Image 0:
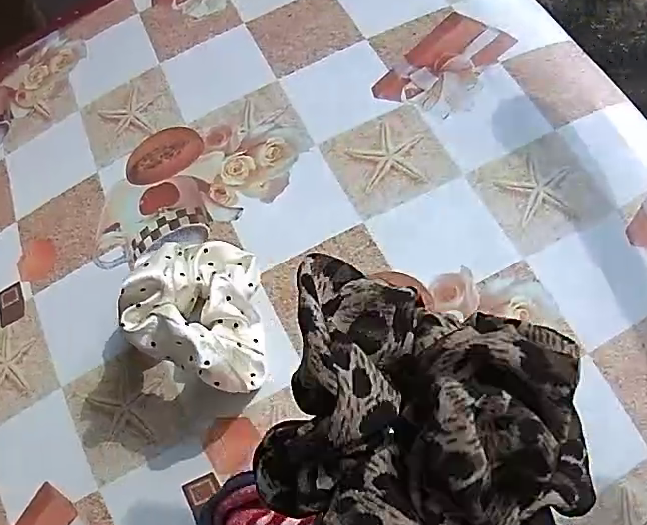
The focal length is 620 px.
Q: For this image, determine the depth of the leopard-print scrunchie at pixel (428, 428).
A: Its depth is about 86 mm.
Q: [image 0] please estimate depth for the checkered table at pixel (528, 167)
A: I'd say 347 mm.
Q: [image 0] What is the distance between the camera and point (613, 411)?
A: About 282 mm.
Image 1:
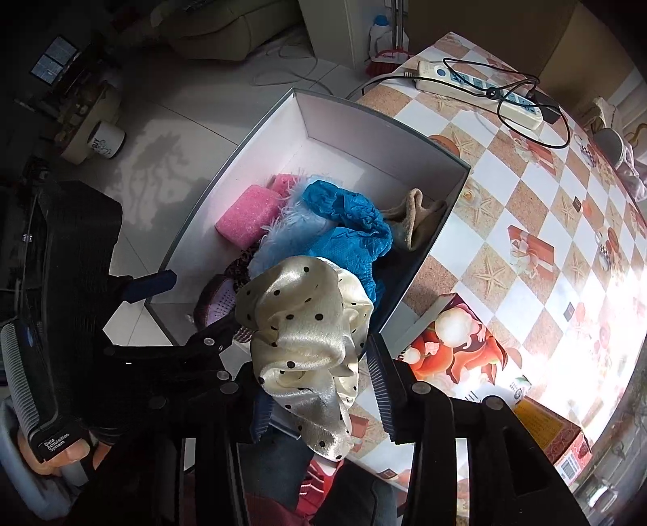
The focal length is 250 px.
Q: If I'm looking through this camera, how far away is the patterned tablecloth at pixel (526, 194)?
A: It's about 256 mm away.
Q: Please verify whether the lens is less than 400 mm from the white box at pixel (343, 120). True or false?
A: true
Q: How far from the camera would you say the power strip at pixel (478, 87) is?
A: The depth is 232 mm.
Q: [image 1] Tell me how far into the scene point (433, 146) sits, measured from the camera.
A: Approximately 190 mm.
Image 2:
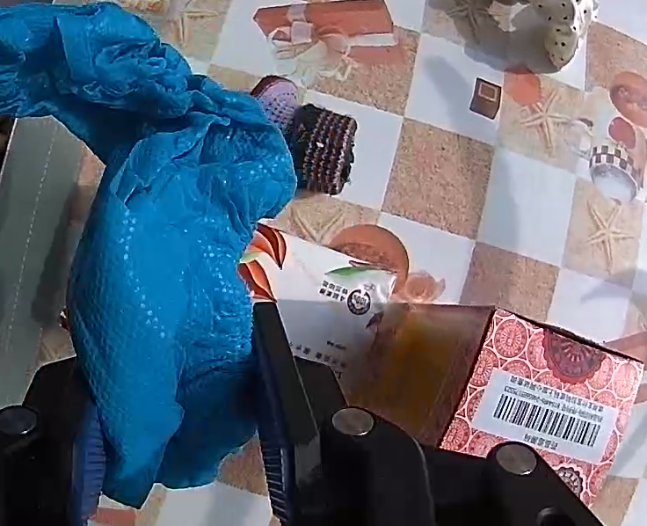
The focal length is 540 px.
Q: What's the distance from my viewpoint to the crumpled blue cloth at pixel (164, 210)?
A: Around 101 mm.
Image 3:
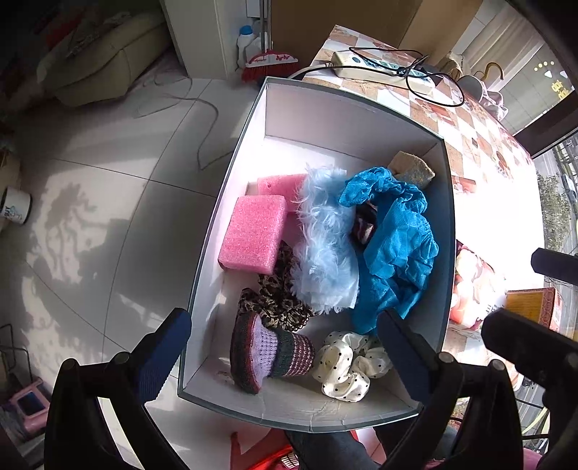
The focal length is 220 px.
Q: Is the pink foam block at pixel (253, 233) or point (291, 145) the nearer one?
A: I'd say the pink foam block at pixel (253, 233).
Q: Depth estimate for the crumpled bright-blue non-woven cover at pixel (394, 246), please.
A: Roughly 154 mm from the viewpoint.
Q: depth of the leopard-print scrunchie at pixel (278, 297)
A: Maybe 190 mm.
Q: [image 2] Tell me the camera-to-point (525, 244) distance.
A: Roughly 343 mm from the viewpoint.
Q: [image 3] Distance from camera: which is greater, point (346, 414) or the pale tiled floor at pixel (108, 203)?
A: The pale tiled floor at pixel (108, 203).
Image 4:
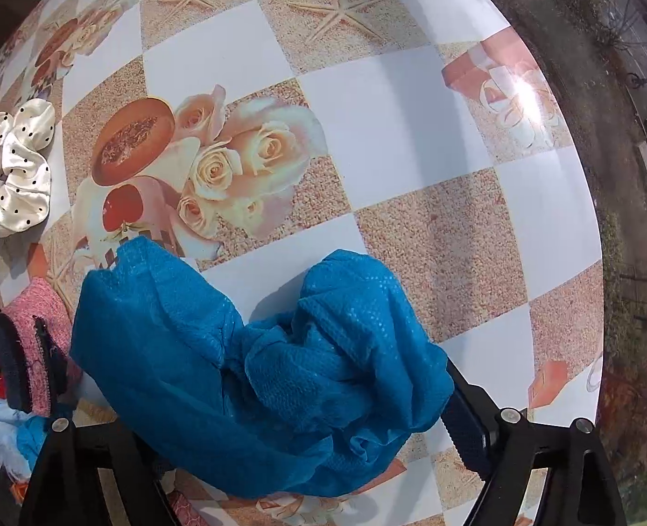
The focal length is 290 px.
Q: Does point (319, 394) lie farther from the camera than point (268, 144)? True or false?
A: false
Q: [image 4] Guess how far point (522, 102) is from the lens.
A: 99 mm from the camera.
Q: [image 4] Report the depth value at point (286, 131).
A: That's 105 mm.
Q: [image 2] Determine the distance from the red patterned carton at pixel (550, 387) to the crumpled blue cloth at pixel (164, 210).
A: It comes to 154 mm.
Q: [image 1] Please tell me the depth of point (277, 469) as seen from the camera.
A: I'd say 278 mm.
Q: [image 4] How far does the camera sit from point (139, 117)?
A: Point (139, 117) sits about 104 mm away.
